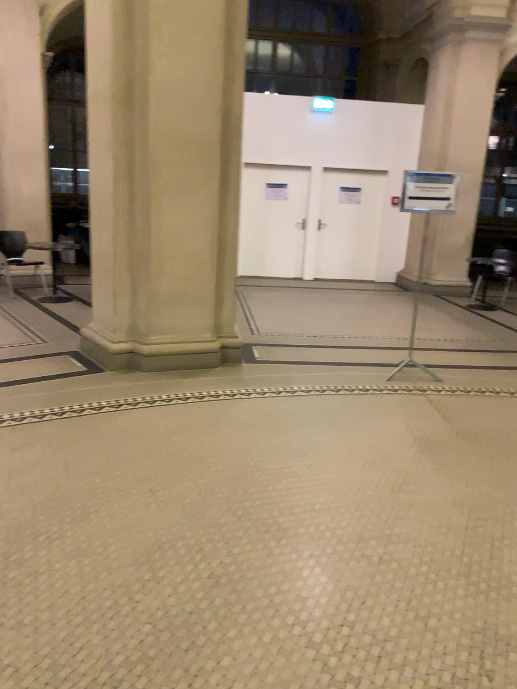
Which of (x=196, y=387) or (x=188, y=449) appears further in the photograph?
(x=196, y=387)

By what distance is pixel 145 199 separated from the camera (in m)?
4.59

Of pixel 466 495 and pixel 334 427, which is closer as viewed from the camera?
pixel 466 495

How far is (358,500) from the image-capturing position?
2.91 metres

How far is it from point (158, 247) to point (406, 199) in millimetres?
2105

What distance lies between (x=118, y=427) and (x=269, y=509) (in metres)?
1.29

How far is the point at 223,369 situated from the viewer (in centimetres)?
489

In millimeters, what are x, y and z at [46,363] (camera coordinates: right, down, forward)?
(-1762, 220, 4734)

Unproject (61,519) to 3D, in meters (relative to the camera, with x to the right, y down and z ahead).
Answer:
(-0.90, 0.84, 2.61)

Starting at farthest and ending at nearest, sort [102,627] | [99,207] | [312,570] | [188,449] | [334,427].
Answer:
[99,207] > [334,427] > [188,449] > [312,570] > [102,627]

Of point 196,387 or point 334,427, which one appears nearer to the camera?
point 334,427

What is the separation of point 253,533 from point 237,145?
3378mm

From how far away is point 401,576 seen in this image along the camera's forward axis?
2.34 meters

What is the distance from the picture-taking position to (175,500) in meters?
2.82

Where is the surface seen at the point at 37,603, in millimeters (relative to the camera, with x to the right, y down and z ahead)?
(-806, 976, 2086)

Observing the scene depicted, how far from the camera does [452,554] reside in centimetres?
251

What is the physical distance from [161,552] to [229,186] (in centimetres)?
332

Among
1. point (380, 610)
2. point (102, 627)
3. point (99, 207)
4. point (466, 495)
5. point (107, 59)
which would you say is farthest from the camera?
point (99, 207)

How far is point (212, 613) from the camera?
2.08 m

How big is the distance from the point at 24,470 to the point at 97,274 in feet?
7.08

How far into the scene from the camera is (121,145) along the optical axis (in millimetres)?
4520

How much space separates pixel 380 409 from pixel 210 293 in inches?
68.9

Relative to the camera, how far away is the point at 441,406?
14.3 ft
